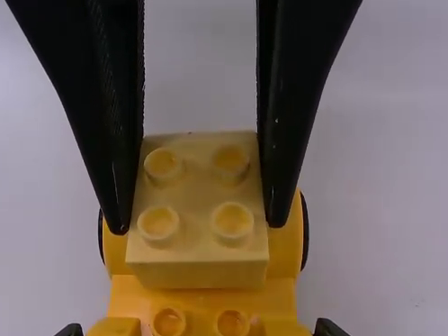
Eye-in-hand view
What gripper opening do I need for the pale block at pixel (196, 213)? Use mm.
33
